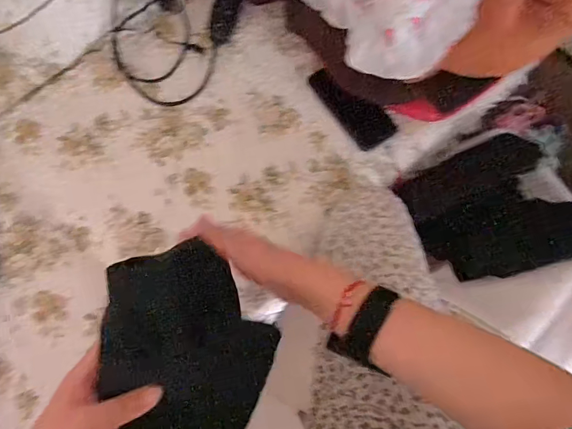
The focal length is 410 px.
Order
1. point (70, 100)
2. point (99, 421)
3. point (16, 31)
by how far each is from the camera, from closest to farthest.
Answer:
point (99, 421)
point (16, 31)
point (70, 100)

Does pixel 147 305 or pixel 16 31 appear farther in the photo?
pixel 16 31

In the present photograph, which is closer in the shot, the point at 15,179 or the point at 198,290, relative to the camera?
the point at 198,290

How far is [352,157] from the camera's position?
0.69 metres

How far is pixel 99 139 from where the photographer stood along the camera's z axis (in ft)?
2.10

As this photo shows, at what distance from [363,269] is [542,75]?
976 mm

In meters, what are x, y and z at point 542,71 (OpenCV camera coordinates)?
(0.681, -0.383, 1.164)

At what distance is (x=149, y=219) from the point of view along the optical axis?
616mm

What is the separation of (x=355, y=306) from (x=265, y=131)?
0.39 metres

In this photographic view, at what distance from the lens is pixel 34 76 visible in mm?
632

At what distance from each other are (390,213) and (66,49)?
22.56 inches

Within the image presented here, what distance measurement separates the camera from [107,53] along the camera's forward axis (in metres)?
0.68

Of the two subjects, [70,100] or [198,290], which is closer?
[198,290]

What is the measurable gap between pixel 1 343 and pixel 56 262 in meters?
0.13

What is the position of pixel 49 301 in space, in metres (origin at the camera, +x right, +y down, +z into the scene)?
(-0.342, 0.126, 0.565)

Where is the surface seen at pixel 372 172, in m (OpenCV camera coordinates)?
(0.140, -0.069, 0.691)

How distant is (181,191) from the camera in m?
0.63

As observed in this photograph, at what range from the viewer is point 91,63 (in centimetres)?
67.8

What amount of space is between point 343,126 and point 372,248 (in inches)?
10.18

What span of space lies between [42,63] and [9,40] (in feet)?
0.20

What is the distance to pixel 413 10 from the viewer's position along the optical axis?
55.9 cm

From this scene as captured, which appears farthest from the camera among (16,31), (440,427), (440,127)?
(440,127)

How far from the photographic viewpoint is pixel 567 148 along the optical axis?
1261 millimetres
